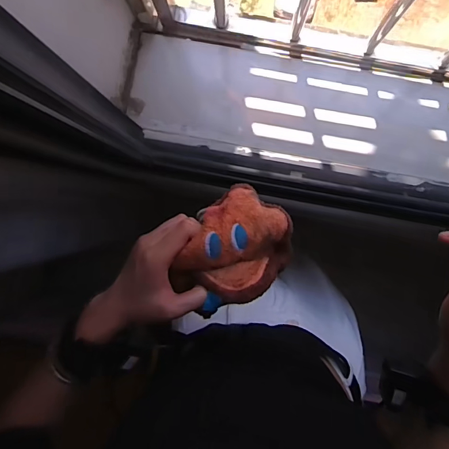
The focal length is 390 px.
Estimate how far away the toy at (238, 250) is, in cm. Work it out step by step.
Endpoints: (277, 205), (197, 313)
Real size ≈ 13.1 cm
Apparent size = √((277 - 197)² + (313 - 205)²) = 134 px
Depth = focal length × real size / apparent size = 390 × 13.1 / 134 = 38.1 cm
